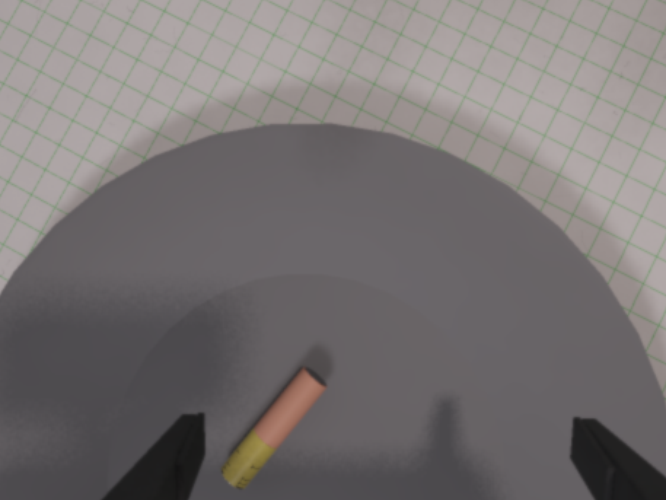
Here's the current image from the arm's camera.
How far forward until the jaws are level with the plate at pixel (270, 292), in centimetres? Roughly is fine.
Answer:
9 cm.
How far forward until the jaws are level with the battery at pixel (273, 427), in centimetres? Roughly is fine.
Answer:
7 cm.
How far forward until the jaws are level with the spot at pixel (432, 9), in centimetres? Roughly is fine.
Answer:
12 cm.
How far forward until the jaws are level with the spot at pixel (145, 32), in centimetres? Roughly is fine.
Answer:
13 cm.
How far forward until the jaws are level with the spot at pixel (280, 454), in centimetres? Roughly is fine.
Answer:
8 cm.
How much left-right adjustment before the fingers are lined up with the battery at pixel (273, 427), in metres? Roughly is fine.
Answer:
0.03 m to the left.
